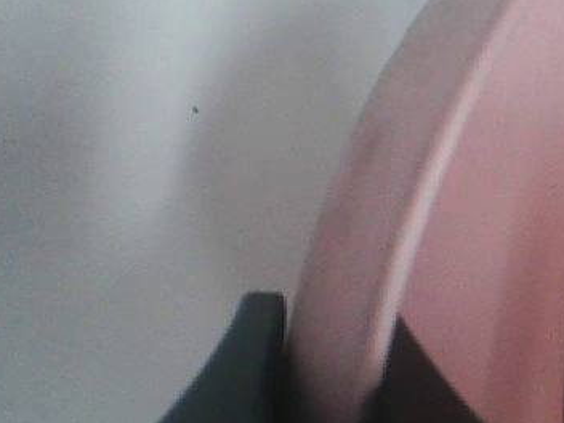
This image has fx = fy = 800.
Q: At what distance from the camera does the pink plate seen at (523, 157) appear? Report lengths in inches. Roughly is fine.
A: Depth: 6 in.
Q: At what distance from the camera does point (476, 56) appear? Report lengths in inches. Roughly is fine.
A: Depth: 4 in.
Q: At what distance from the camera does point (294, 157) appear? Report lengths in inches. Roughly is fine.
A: Depth: 9 in.
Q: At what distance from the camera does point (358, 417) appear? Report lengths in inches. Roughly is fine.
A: Depth: 3 in.
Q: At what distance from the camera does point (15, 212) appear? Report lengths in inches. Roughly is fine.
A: Depth: 7 in.
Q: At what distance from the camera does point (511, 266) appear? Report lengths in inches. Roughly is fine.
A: Depth: 6 in.
